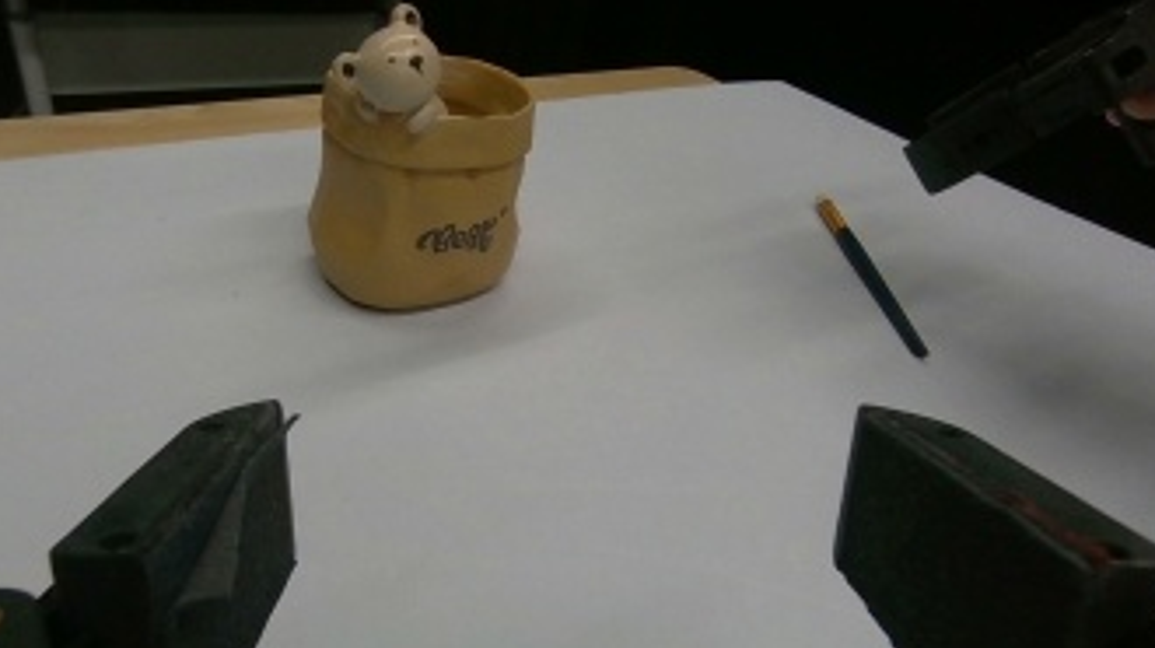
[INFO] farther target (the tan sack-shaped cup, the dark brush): The dark brush
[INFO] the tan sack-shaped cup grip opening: 2.9 inches
